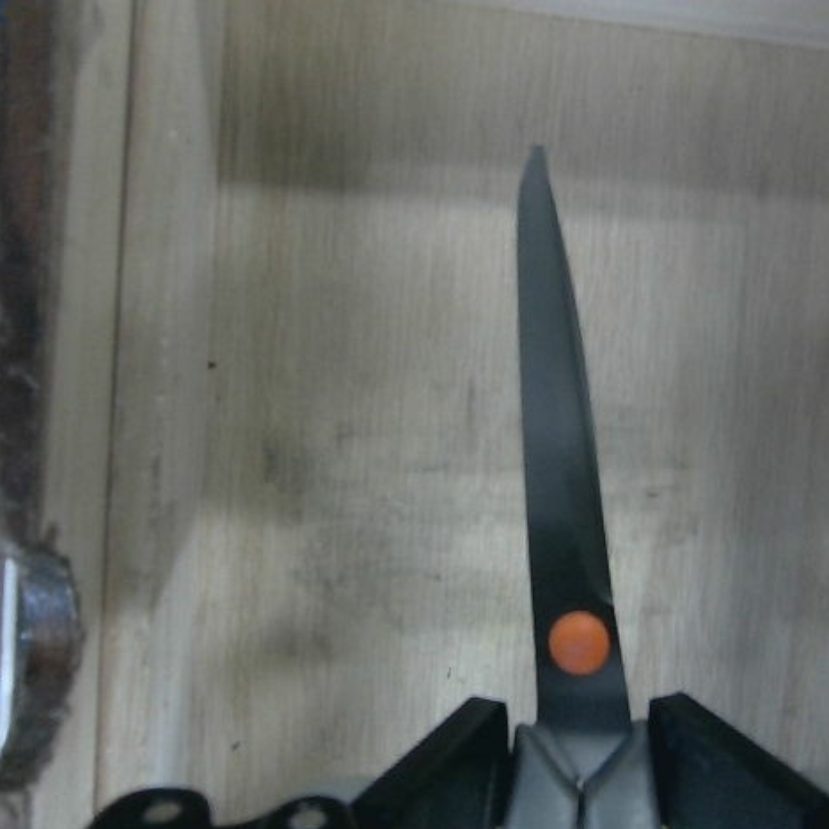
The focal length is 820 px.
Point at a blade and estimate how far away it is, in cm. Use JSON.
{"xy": [584, 705], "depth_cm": 13.9}
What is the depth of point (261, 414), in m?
0.205
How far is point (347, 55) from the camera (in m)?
0.205
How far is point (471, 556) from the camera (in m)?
0.214
